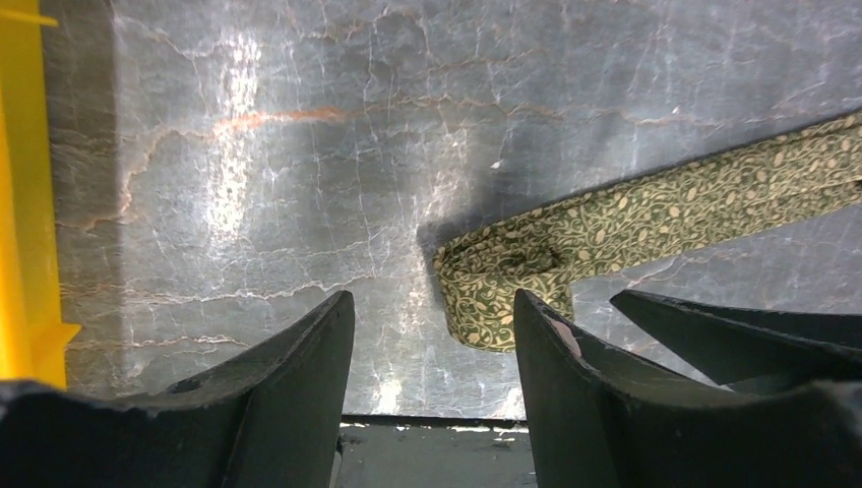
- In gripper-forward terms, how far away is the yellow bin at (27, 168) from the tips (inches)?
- about 1.7 inches
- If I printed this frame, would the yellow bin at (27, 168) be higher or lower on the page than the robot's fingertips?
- higher
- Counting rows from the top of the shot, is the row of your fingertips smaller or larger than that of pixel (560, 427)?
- smaller
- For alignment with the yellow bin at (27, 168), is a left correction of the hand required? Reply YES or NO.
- YES
